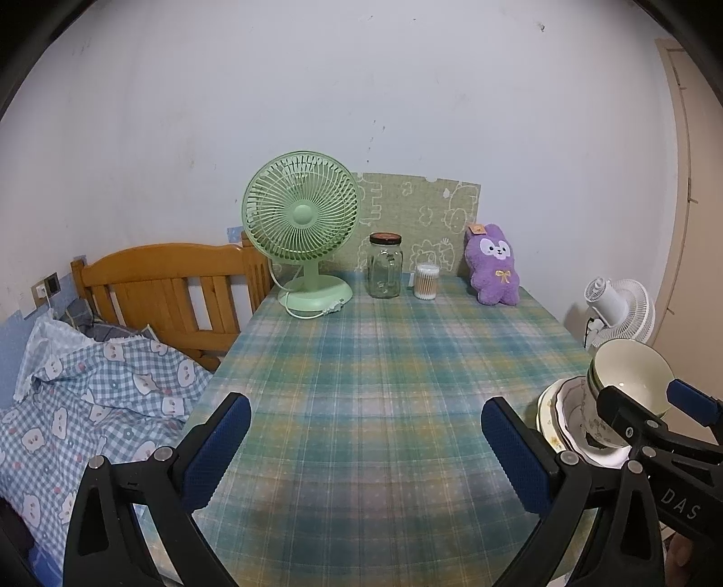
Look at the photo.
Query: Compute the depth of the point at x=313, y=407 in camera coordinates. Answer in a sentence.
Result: The point at x=313, y=407 sits about 0.345 m away.
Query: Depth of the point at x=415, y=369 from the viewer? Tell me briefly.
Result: 0.418 m from the camera.
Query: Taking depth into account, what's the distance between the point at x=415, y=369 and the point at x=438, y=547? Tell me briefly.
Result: About 0.270 m, straight-line.
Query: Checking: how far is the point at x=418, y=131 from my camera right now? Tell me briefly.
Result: Roughly 0.576 m from the viewpoint.
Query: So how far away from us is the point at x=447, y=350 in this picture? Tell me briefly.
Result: About 0.465 m from the camera.
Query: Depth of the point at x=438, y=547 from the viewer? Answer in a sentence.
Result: The depth is 0.182 m.
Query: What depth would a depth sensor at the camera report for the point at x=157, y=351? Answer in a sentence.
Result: It's 0.717 m away.
